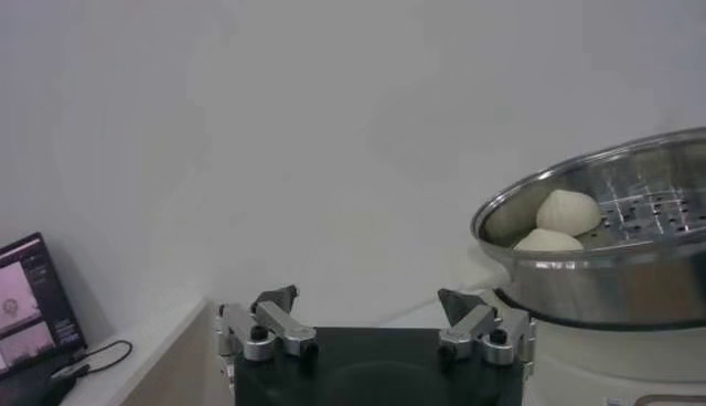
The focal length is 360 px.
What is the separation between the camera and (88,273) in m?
0.75

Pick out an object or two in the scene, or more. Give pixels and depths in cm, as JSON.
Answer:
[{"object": "steamer", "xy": [618, 276], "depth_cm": 27.1}]

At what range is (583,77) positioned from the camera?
2.196ft

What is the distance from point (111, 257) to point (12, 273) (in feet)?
0.59

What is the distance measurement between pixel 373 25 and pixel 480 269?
1.623 ft

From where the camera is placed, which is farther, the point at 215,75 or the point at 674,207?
the point at 215,75

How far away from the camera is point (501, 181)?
709 mm

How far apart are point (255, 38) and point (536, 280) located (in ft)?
2.02

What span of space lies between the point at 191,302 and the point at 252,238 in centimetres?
18.2

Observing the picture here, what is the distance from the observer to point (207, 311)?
0.76 m

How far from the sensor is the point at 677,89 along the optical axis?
671 millimetres

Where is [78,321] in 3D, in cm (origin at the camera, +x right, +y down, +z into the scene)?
(-58.2, 24.7, 75.7)

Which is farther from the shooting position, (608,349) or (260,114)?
(260,114)

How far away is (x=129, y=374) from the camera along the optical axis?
0.51 meters

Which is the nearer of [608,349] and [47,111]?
[608,349]

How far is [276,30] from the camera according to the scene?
66.5 cm

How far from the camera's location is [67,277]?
749 millimetres

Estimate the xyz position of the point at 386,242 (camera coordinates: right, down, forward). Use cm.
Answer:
(6.4, 7.6, 73.4)
